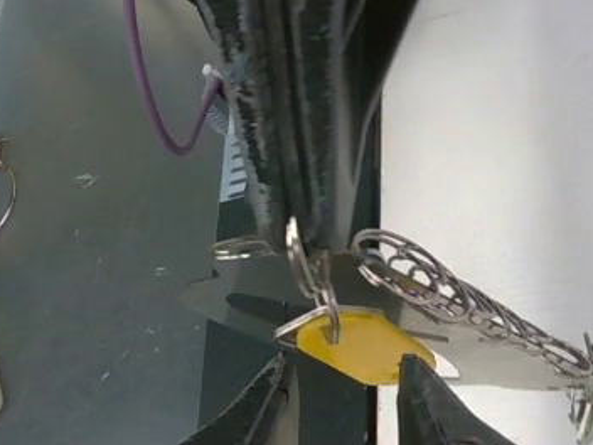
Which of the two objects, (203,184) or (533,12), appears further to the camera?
(203,184)

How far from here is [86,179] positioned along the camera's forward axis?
662 mm

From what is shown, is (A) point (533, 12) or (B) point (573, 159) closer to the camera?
(B) point (573, 159)

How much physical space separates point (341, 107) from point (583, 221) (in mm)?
319

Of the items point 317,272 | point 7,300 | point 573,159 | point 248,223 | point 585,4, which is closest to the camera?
point 317,272

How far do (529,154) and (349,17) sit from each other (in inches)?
13.42

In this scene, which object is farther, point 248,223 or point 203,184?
point 203,184

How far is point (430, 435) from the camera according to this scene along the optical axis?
0.317 ft

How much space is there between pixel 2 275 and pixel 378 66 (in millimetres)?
599

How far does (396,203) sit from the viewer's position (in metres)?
0.481

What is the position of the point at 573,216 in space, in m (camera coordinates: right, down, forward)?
(0.161, -0.004, 0.413)

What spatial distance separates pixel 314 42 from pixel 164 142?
0.507 metres

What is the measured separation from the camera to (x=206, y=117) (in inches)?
23.97

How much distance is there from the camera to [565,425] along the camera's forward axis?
1.207 feet

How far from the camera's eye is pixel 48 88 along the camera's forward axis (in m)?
0.751

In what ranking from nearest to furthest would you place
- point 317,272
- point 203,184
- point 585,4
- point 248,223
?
point 317,272 < point 585,4 < point 248,223 < point 203,184

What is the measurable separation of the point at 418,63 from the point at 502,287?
183mm

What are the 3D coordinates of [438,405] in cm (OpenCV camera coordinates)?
(2.2, 2.8, 11.0)

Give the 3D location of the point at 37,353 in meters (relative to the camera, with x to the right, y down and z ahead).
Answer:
(-0.213, 0.109, 0.610)

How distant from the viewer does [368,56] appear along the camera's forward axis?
14.9 centimetres

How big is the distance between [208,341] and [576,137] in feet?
0.927

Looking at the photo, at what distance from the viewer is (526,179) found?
43.8 cm

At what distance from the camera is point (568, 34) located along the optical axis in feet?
1.517
